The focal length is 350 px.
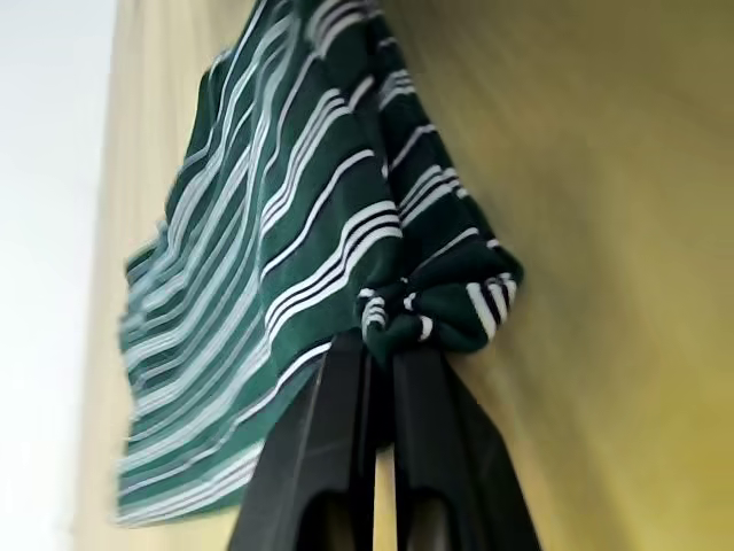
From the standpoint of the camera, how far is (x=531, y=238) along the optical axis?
0.09 metres

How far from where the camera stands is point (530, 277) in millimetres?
84

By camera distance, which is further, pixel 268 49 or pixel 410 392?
pixel 268 49

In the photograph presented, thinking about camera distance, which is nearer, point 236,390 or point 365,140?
point 365,140

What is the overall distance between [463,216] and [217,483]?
6.34 inches

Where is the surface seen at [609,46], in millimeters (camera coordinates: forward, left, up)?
(80, -55, 59)

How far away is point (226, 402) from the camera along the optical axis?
0.18 metres

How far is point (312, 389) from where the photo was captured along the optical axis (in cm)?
6.8

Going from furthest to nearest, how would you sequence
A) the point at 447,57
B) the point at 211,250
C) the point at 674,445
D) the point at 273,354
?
the point at 211,250
the point at 273,354
the point at 447,57
the point at 674,445

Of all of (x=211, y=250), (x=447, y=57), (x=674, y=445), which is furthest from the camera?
(x=211, y=250)

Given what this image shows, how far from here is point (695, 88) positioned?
2.66 inches

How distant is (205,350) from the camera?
0.667ft

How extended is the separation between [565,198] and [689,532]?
2.73 inches

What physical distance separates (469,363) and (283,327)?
0.244 ft

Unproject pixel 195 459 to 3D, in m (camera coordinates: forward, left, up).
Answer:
(0.181, 0.092, -0.084)

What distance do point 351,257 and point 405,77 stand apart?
0.213ft

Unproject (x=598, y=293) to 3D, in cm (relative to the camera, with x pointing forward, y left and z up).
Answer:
(7.6, -4.9, 0.1)

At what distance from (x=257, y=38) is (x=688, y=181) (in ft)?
0.58

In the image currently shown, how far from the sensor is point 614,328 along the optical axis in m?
0.07

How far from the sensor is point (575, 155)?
0.08 m

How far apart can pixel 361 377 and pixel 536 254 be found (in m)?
0.05

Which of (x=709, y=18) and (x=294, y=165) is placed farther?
(x=294, y=165)

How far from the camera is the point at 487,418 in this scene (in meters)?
0.07
